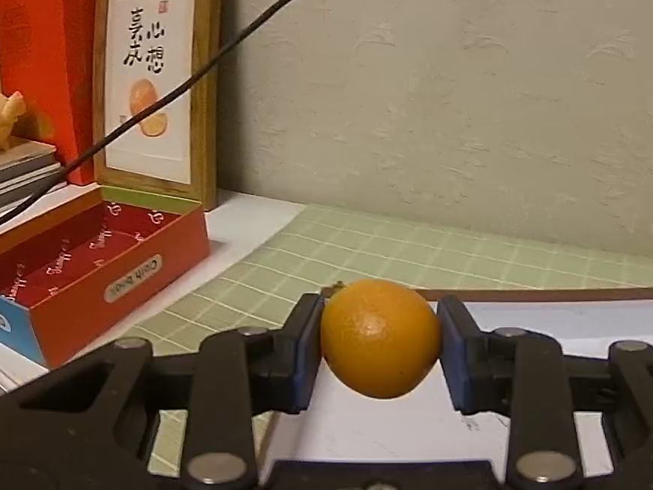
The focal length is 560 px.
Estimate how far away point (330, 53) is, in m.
0.651
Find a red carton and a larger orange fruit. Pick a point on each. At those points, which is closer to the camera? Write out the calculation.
Red carton: pixel (40, 281), depth: about 50.3 cm
Larger orange fruit: pixel (381, 335), depth: about 12.9 cm
Compare the depths: 12.9 < 50.3
Answer: larger orange fruit
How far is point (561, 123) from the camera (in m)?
0.562
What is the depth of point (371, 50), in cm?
62.9
